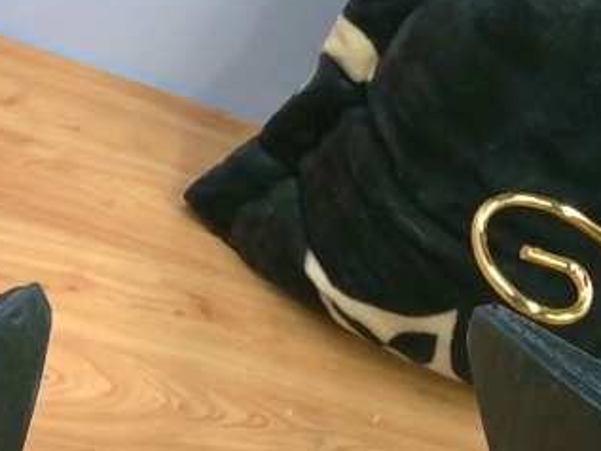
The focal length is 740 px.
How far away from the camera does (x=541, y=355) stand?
0.380 feet

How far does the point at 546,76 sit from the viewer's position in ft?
1.270

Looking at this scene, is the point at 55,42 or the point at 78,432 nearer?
the point at 78,432

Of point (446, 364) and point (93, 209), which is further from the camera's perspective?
point (93, 209)

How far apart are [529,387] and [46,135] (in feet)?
1.783

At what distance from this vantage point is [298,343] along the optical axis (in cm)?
53.9

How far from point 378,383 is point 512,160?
208 millimetres

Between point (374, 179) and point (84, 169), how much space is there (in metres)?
0.246

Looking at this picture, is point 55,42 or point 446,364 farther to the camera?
point 55,42

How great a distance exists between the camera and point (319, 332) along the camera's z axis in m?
0.554

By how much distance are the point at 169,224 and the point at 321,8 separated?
0.753 ft

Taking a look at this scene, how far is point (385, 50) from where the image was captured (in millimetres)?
481

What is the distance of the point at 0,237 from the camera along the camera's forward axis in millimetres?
505

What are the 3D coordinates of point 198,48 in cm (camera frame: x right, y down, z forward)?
(-9.4, -16.1, 66.8)

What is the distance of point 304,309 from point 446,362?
0.390ft

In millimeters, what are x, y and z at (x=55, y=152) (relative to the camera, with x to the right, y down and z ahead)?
(-196, -58, 583)

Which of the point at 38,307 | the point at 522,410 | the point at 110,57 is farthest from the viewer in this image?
the point at 110,57

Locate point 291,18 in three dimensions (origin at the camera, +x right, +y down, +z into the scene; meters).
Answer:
(-0.009, -0.180, 0.644)

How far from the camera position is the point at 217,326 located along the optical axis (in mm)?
522

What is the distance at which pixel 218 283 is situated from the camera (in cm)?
55.0

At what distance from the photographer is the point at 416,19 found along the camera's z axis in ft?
1.506

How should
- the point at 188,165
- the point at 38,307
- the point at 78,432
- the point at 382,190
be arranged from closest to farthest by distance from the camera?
1. the point at 38,307
2. the point at 78,432
3. the point at 382,190
4. the point at 188,165

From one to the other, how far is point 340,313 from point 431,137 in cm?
14.3
